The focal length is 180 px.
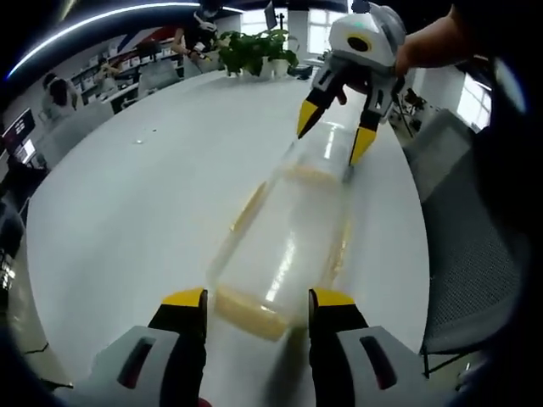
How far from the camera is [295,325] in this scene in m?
0.123

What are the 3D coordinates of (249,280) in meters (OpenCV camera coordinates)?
(-0.014, 0.066, 0.150)

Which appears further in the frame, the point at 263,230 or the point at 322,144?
the point at 322,144

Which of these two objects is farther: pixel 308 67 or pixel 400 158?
pixel 308 67

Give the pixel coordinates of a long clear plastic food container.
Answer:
(284, 242)

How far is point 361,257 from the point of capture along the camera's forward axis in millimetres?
161

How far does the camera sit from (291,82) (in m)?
0.658

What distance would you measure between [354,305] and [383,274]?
101 millimetres

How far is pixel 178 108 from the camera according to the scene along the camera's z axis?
45.9 cm

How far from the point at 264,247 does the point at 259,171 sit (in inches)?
4.47

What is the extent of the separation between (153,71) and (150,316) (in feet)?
8.874

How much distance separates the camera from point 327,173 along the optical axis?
24.6 centimetres

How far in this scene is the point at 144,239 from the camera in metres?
0.173

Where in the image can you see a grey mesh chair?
(462, 254)

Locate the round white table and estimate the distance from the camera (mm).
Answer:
(127,196), 218 mm

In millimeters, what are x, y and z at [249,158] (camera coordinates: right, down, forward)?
(-25, -72, 266)

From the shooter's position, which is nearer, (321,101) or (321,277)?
(321,277)

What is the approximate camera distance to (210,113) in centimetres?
40.2

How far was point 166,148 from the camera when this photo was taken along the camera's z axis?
297 millimetres

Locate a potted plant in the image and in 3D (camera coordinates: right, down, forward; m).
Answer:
(254, 52), at (-0.042, -0.623, 0.537)

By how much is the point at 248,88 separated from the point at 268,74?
198 millimetres
